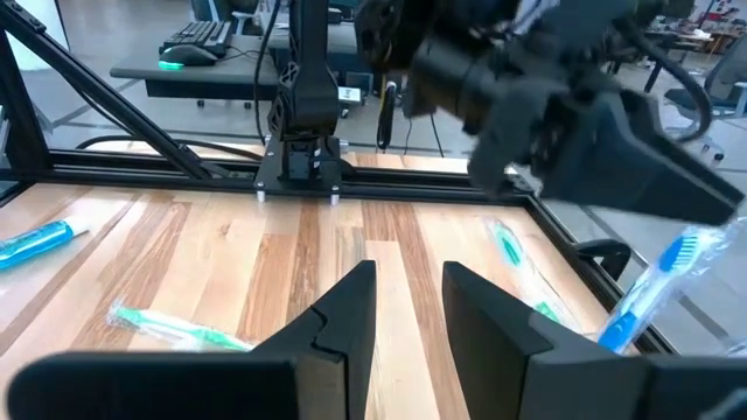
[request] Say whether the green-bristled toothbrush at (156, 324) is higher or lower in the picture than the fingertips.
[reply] Lower
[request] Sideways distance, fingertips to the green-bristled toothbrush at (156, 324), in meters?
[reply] Left 0.211m
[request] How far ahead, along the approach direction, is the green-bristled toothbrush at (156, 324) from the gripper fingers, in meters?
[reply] Around 0.192m
